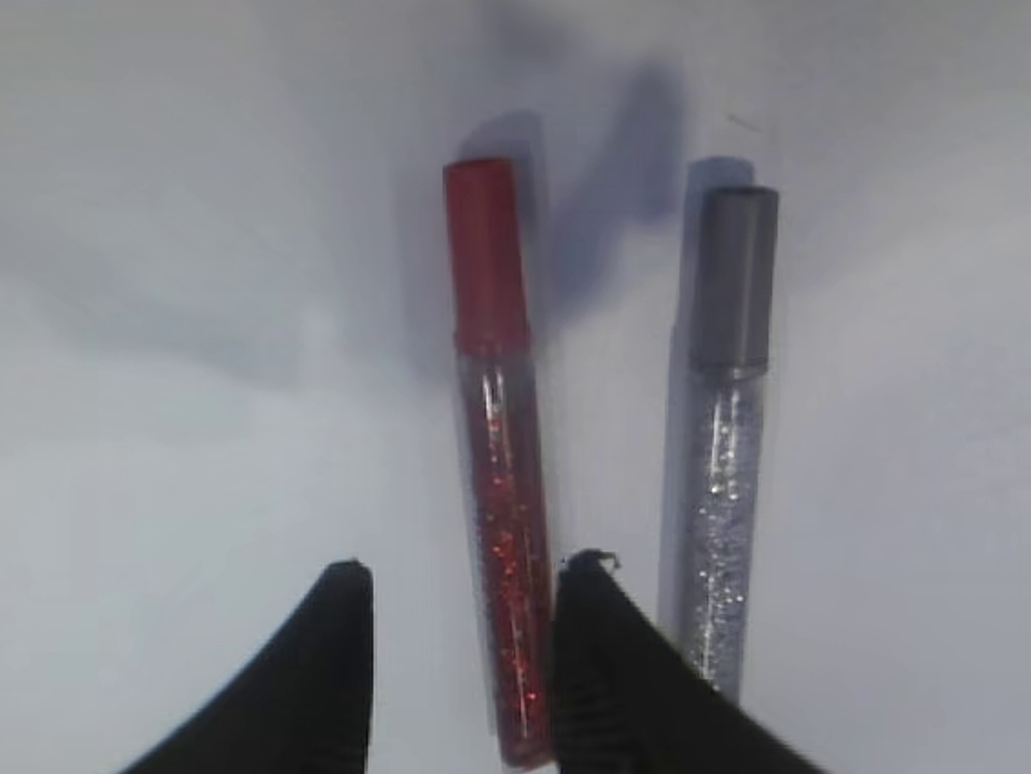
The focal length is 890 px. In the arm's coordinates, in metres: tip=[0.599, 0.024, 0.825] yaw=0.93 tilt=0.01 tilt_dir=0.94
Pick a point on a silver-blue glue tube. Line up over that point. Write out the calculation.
Silver-blue glue tube: pixel (736, 234)
Spot straight below the gripper: (459, 451)
Offset right in the image: about 0.048 m
Offset up in the image: about 0.042 m
Image right, in the arm's axes = (cos(yaw), sin(yaw)) = (cos(0.93), sin(0.93)) = (0.598, 0.802)
Image up, in the arm's axes = (-sin(yaw), cos(yaw)) = (-0.802, 0.598)
Move = offset right * image right + offset up * image up = 0.048 * (0.598, 0.802) + 0.042 * (-0.802, 0.598) = (-0.005, 0.064) m
New position = tip + move = (0.599, 0.024) + (-0.005, 0.064) = (0.594, 0.088) m
Length of the move = sqrt((-0.005)^2 + 0.064^2) = 0.064 m
Lined up before moving (within 0.02 m)? 0.064 >= 0.02, so no
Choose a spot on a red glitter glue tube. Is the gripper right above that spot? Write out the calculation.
Red glitter glue tube: pixel (494, 352)
Spot straight below the gripper: (459, 451)
Offset right in the image: about 0.007 m
Offset up in the image: about 0.021 m
Image right, in the arm's axes = (cos(yaw), sin(yaw)) = (cos(0.93), sin(0.93)) = (0.598, 0.802)
Image up, in the arm's axes = (-sin(yaw), cos(yaw)) = (-0.802, 0.598)
Move = offset right * image right + offset up * image up = 0.007 * (0.598, 0.802) + 0.021 * (-0.802, 0.598) = (-0.013, 0.018) m
New position = tip + move = (0.599, 0.024) + (-0.013, 0.018) = (0.586, 0.042) m
Length of the move = sqrt((-0.013)^2 + 0.018^2) = 0.022 m
Lined up (within 0.02 m)? 0.022 >= 0.02, so no
